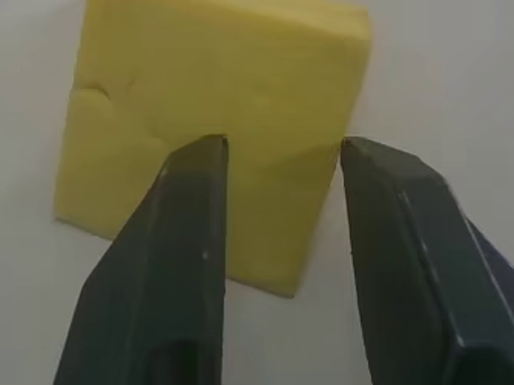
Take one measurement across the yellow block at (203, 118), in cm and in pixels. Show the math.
True span ≈ 4.7 cm
Opposite edges: (74, 83), (336, 155)
Span in the image = sqrt((336 - 74)^2 + (155 - 83)^2) = 272 px
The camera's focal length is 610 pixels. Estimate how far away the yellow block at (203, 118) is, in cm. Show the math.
Depth = focal length * true span / span in the image = 610 * 4.7 / 272 = 10.5 cm
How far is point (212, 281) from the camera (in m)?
0.06
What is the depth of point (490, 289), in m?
0.06
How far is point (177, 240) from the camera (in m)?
0.07
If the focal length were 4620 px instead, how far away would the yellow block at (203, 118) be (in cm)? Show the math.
Depth = focal length * true span / span in the image = 4620 * 4.7 / 272 = 79.8 cm
